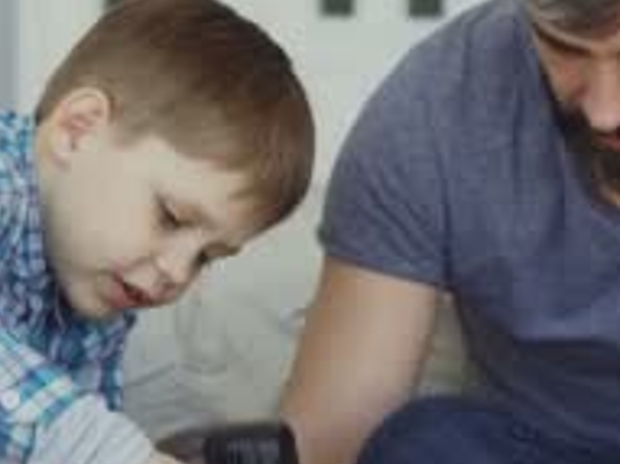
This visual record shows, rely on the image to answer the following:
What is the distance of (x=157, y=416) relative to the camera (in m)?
1.97

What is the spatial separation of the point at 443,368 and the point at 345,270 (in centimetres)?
36

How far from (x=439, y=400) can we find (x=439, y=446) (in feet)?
0.15

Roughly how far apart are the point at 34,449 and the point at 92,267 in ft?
0.77

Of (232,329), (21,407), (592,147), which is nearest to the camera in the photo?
(21,407)

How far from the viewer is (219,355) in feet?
6.45

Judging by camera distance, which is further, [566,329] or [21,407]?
[566,329]

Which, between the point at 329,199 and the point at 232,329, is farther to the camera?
the point at 232,329

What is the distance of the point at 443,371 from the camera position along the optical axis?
1.95 m

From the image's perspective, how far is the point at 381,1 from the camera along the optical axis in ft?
17.2

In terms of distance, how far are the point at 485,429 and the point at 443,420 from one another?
3 cm

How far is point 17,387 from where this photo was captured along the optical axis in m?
1.27

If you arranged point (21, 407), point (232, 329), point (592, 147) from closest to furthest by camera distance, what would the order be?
1. point (21, 407)
2. point (592, 147)
3. point (232, 329)

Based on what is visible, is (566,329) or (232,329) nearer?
(566,329)

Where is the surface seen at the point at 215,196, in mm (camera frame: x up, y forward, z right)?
(21, 1403, -55)

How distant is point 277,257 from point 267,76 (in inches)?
23.1

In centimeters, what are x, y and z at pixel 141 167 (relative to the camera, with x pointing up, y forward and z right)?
(4, 143, -10)

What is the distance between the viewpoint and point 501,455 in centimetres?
154

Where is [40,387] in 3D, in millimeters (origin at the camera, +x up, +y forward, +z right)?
(-82, 1266, -142)

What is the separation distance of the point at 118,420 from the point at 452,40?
0.51 m

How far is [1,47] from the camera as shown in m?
5.32

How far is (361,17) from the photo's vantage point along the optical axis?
207 inches

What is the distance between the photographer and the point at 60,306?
5.12 ft
